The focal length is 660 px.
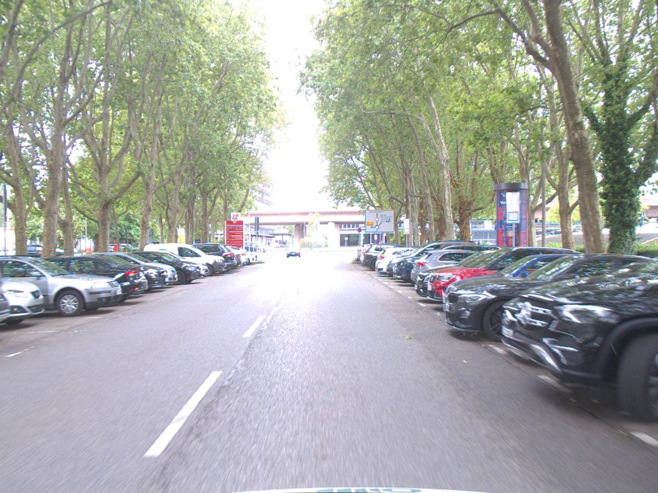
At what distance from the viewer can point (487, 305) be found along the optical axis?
10800 mm

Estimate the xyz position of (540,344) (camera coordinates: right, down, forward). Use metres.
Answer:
(2.05, 0.90, 6.40)

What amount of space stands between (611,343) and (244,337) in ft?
21.3

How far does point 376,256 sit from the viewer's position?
40.4 metres

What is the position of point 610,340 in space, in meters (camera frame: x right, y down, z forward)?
(2.53, 0.81, 5.96)

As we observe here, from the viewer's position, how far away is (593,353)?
602 centimetres

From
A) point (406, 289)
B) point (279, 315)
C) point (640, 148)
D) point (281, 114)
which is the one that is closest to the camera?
point (279, 315)

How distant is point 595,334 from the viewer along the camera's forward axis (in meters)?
5.95

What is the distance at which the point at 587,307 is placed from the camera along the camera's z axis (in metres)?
6.23

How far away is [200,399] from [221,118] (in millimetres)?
41337

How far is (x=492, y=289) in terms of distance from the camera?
10890mm

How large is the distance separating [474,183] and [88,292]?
5220 centimetres

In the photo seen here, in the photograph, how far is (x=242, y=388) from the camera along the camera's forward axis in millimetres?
7098

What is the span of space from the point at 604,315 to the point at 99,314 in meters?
13.1

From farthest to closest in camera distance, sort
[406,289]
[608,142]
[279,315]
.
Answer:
[608,142], [406,289], [279,315]

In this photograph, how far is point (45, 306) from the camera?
47.5 ft

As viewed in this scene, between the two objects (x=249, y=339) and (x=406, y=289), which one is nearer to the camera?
(x=249, y=339)

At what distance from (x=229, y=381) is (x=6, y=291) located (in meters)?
6.37

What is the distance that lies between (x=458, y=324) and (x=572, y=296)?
4964 millimetres

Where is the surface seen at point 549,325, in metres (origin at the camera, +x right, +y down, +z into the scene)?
(2.17, 0.74, 6.52)

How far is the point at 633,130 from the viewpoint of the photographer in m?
38.0

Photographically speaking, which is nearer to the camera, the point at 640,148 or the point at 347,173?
the point at 640,148

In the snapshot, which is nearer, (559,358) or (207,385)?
(559,358)
